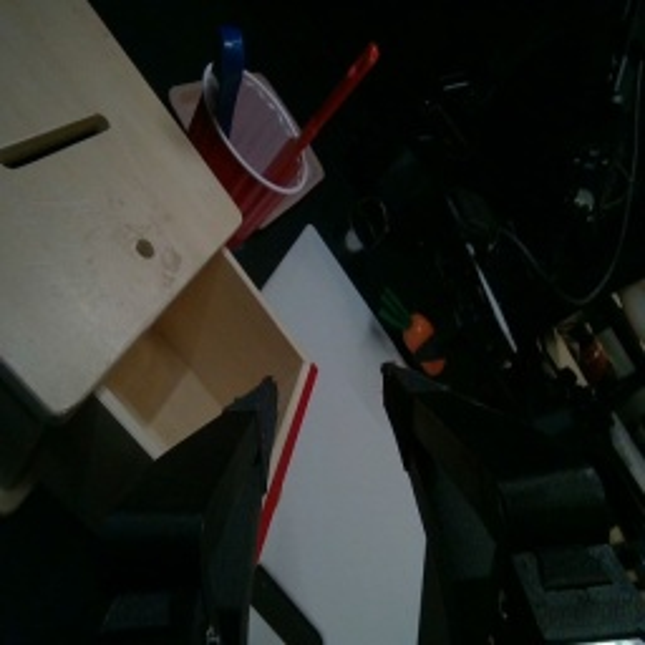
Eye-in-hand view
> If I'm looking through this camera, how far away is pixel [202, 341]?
29.4 centimeters
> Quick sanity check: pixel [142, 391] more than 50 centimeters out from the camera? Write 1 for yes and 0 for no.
0
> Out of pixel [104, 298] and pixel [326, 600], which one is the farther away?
pixel [326, 600]
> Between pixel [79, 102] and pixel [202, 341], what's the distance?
13.8 centimeters
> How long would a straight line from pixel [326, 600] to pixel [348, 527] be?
5.9 centimeters
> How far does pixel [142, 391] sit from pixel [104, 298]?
12.4 centimeters
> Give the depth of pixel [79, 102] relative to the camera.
20.2 centimeters
